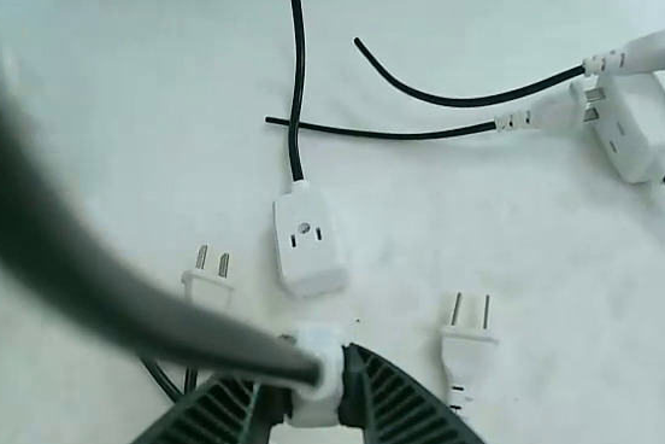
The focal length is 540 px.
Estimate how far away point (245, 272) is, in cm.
26.2
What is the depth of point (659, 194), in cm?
23.7
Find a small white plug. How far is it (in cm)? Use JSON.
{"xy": [468, 352], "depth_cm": 22.0}
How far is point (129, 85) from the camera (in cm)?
34.7
